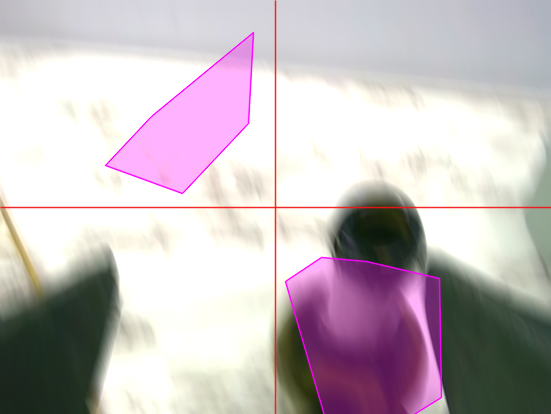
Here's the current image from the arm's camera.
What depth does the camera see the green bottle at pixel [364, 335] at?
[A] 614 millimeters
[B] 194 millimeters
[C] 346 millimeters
[B]
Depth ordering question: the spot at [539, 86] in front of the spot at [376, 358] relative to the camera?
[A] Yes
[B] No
[B]
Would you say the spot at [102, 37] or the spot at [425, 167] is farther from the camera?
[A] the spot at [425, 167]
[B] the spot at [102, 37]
[B]
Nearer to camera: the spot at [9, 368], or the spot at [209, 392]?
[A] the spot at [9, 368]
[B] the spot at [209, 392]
[A]
